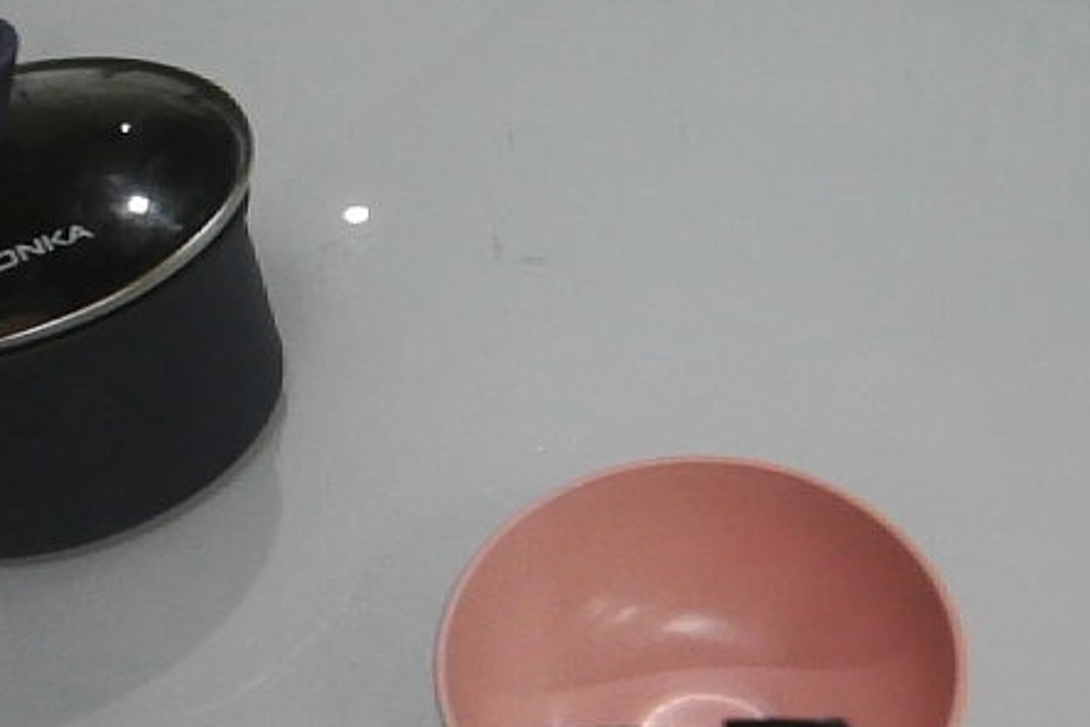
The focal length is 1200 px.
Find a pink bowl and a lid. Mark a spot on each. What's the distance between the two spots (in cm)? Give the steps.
Pink bowl: at (678, 595), depth ~ 39.5 cm
Lid: at (45, 214), depth ~ 39.5 cm
Offset in the image plane ~ 24.1 cm
Depth offset = 39.5 - 39.5 = 0.0 cm
Distance = sqrt(offset in the image plane**2 + depth offset**2) = sqrt(24.1**2 + 0.0**2) = 24.1 cm
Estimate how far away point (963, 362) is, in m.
0.492
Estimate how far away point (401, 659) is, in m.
0.392
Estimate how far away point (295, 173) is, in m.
0.599
